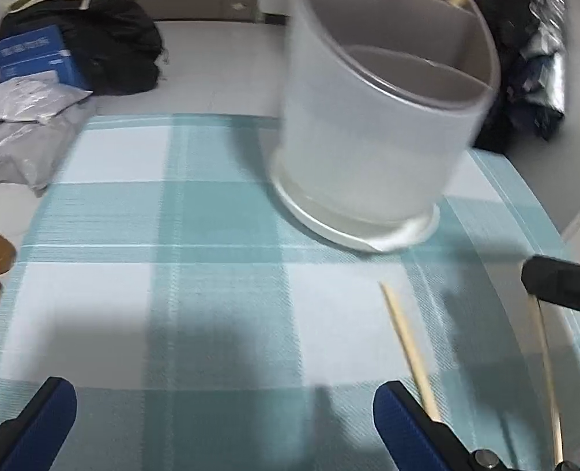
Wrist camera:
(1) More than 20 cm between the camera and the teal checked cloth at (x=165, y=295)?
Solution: No
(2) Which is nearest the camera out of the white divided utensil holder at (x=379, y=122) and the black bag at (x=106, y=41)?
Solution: The white divided utensil holder
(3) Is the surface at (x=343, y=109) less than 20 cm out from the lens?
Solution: Yes
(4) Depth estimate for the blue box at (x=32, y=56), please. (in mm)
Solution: 802 mm
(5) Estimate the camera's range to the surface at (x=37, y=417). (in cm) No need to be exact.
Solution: 6 cm
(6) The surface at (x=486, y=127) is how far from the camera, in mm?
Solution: 426 mm
